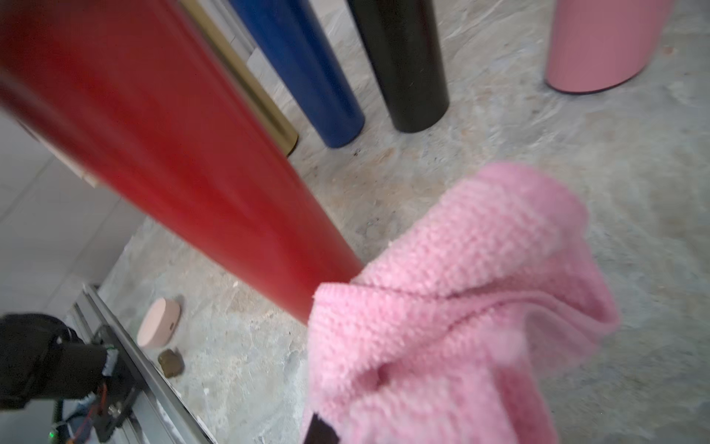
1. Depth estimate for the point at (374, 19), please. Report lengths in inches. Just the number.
8.0
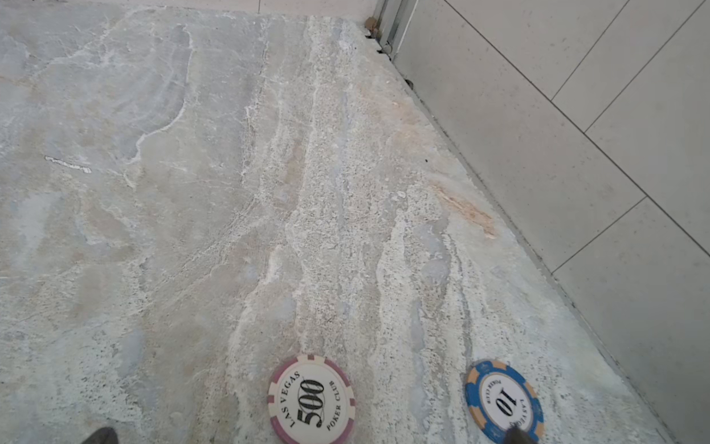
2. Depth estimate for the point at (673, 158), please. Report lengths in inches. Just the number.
9.3
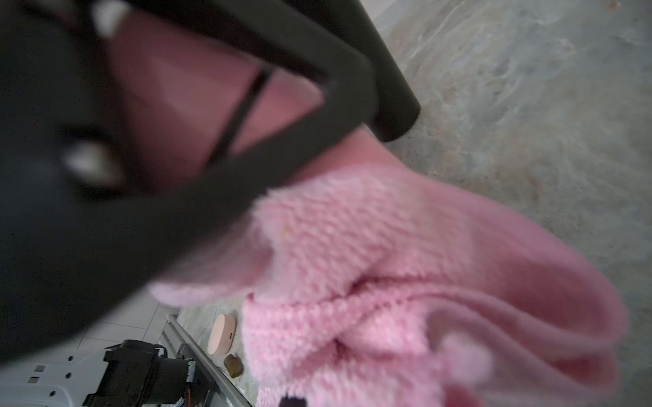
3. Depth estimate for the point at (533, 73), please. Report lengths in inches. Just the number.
8.1
